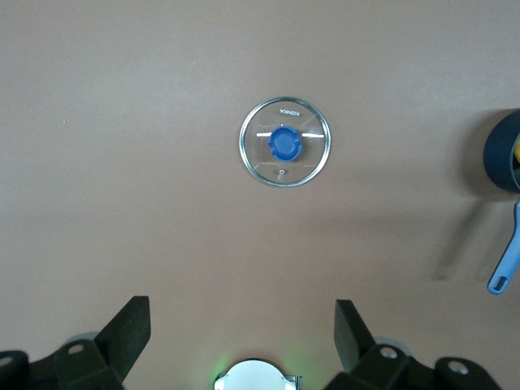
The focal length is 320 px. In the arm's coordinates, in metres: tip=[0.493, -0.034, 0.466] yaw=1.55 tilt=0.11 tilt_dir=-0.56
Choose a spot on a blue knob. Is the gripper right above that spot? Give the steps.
Blue knob: at (284, 141)
Going straight down, the gripper lands at: (270, 186)
Offset right in the image ≈ 0.027 m
Offset up in the image ≈ 0.088 m
Image right, in the arm's axes = (cos(yaw), sin(yaw)) = (cos(1.55), sin(1.55)) = (0.021, 1.000)
Image up, in the arm's axes = (-sin(yaw), cos(yaw)) = (-1.000, 0.021)
Move = offset right × image right + offset up × image up = 0.027 × (0.021, 1.000) + 0.088 × (-1.000, 0.021) = (-0.087, 0.029) m
New position = tip + move = (0.493, -0.034) + (-0.087, 0.029) = (0.406, -0.005) m
Length of the move = √((-0.087)² + 0.029²) = 0.092 m
Lined up (within 0.02 m)? 0.092 ≥ 0.02, so no
